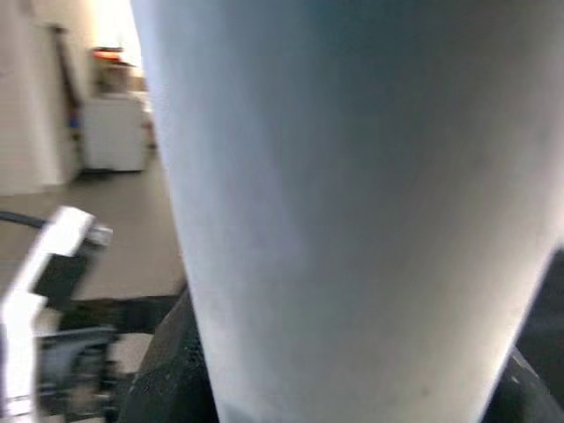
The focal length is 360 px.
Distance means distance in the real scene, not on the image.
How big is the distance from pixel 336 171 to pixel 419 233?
0.052 feet

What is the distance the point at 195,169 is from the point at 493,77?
0.04 m

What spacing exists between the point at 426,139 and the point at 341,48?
0.02 metres

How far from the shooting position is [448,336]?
6.1cm

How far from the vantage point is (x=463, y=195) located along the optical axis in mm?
51

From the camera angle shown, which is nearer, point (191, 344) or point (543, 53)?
point (543, 53)

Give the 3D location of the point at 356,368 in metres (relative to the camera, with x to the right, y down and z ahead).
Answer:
(0.013, 0.029, 0.064)

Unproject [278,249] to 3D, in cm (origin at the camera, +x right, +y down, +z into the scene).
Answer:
(-0.1, 0.7, 5.7)

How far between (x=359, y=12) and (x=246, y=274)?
42 millimetres

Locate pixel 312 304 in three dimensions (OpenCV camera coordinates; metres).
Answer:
(0.005, 0.016, 0.059)

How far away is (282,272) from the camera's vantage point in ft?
0.19

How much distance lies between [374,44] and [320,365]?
0.05 metres

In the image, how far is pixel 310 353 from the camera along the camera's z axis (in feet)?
0.21

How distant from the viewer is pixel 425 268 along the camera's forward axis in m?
0.06

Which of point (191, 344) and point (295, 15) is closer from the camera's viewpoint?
point (295, 15)

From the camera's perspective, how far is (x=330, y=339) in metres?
0.06

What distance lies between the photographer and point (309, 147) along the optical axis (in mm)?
49

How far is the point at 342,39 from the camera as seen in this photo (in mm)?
44

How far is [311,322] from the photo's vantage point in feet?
0.20

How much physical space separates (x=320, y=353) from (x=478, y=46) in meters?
0.05
